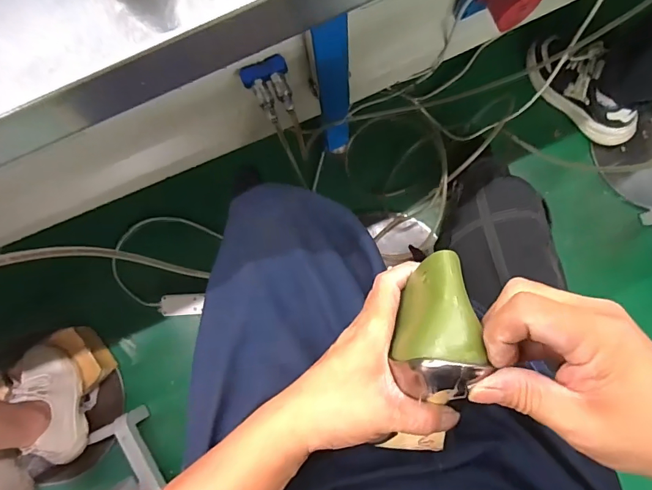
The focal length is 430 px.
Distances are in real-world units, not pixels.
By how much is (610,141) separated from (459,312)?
94.9 cm

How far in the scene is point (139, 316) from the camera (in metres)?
1.235

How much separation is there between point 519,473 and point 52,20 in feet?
1.576

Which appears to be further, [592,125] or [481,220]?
[592,125]

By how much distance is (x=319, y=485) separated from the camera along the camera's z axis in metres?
0.353

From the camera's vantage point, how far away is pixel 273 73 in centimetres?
62.5

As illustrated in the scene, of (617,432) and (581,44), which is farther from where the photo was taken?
(581,44)

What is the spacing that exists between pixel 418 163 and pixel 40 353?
0.879 metres

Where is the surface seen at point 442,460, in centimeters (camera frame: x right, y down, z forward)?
(9.8, 18.0, 35.0)

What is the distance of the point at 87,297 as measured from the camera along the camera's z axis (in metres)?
1.226

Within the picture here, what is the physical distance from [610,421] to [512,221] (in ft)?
0.944

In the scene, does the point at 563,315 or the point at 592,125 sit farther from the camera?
the point at 592,125

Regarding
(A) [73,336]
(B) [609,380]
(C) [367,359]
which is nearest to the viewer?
(B) [609,380]

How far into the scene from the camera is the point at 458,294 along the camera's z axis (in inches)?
10.37

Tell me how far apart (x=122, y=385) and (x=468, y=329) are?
0.943m

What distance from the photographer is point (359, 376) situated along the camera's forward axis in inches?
11.24

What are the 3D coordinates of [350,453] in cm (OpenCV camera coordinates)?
(2.1, 17.8, 35.9)

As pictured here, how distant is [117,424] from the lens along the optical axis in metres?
0.876

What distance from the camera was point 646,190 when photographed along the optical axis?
0.984 metres

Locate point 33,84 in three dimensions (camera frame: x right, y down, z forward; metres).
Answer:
(-0.186, -0.101, 0.285)

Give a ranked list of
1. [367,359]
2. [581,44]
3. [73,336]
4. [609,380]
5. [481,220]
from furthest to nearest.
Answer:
[73,336] > [581,44] > [481,220] > [367,359] > [609,380]

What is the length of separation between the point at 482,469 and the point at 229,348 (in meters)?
0.253

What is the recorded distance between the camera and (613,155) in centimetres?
99.4
